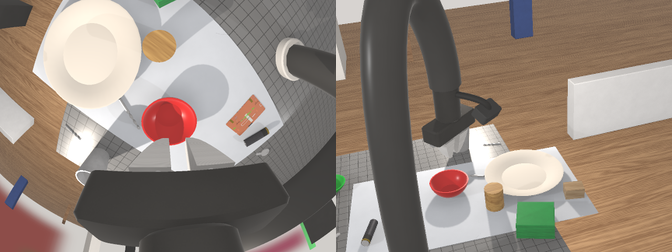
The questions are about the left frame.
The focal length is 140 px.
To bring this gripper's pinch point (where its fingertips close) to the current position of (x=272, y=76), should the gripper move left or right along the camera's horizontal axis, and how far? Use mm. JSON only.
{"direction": "right", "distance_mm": 201}

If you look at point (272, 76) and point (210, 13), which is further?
point (272, 76)

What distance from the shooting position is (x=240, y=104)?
25.9 cm

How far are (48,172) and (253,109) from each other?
7.664 ft

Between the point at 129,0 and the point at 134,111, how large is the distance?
0.199m

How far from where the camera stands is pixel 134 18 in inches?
6.94

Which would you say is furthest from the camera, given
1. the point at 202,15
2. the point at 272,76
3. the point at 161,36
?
the point at 272,76

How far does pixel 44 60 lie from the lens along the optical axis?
0.179m

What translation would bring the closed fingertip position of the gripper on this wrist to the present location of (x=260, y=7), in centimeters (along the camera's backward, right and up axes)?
(-0.6, 15.5, 22.7)

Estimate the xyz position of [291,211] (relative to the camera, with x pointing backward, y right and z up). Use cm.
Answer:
(-35.2, 49.9, -34.7)

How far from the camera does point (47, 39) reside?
0.521 feet

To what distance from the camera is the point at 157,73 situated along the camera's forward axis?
0.747 feet

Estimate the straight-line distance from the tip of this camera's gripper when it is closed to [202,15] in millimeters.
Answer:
196

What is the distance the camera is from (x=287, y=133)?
302 millimetres

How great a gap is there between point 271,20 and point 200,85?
19.8cm

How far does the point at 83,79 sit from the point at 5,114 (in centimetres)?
151.1

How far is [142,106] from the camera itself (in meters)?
0.260

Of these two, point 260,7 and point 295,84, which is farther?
point 295,84

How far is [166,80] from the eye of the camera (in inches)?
9.25

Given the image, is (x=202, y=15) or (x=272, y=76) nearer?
(x=202, y=15)

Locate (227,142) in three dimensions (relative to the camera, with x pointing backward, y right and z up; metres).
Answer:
(-0.308, 0.135, -0.037)

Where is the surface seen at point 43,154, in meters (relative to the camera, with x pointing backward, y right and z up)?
(-1.276, -1.530, -0.345)

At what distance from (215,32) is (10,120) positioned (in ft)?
5.497

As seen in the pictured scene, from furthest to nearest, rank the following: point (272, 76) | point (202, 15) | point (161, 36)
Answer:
point (272, 76) → point (202, 15) → point (161, 36)

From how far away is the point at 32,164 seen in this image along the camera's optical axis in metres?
1.422

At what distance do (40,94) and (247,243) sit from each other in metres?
1.739
